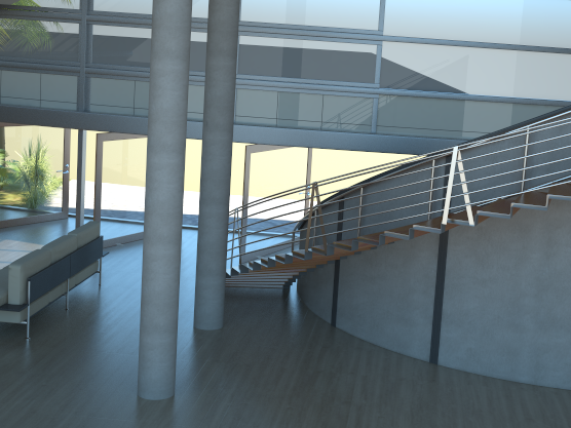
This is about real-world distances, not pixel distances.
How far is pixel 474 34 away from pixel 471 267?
18.6 ft

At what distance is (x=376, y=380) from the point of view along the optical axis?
10329 mm

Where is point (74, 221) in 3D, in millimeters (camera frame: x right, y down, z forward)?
(-4014, 123, 17851)

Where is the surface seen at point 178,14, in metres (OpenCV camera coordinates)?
(-1.04, -1.93, 8.83)

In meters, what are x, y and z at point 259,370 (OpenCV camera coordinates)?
(-0.29, 1.76, 10.50)

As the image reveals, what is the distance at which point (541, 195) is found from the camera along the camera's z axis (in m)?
9.53

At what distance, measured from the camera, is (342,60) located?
14958mm

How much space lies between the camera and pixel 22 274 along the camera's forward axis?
11.0m

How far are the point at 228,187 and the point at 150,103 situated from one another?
8.83 feet

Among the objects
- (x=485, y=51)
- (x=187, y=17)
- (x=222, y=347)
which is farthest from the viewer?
(x=485, y=51)

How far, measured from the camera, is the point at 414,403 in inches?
382

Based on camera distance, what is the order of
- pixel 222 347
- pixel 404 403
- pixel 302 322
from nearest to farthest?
pixel 404 403
pixel 222 347
pixel 302 322

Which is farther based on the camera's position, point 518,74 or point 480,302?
point 518,74

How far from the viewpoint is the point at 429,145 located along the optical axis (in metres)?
14.8

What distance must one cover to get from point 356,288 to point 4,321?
425 centimetres

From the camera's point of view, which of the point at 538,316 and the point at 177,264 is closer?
the point at 177,264

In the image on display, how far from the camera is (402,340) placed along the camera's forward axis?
11178mm

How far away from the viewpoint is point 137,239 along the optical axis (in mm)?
16507

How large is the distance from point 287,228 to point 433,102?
11.6ft

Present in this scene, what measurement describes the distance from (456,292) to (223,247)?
3.02 m

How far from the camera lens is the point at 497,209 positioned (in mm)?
9231

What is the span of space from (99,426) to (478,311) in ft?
14.4

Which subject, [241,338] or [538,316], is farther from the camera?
[241,338]
